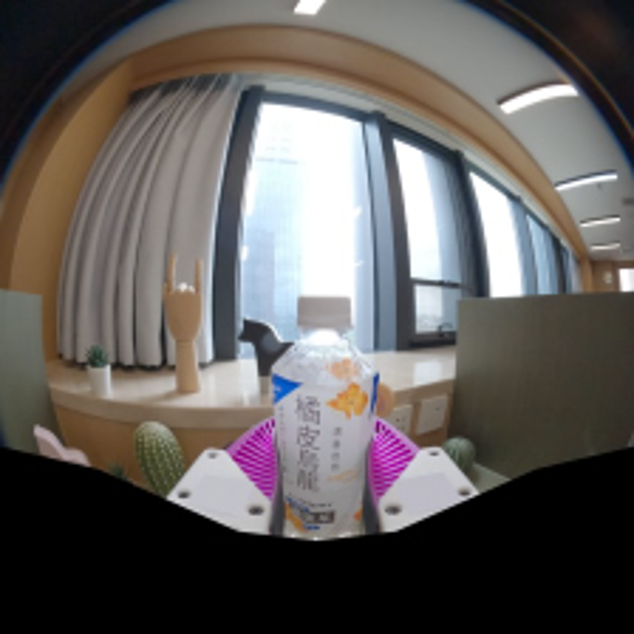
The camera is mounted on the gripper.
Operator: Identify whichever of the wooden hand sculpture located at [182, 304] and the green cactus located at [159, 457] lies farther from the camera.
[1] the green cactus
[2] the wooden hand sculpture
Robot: [2]
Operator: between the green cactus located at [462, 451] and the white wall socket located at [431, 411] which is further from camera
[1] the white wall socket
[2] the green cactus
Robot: [1]
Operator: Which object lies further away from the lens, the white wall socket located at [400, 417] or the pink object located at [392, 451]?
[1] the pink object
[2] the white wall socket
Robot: [2]
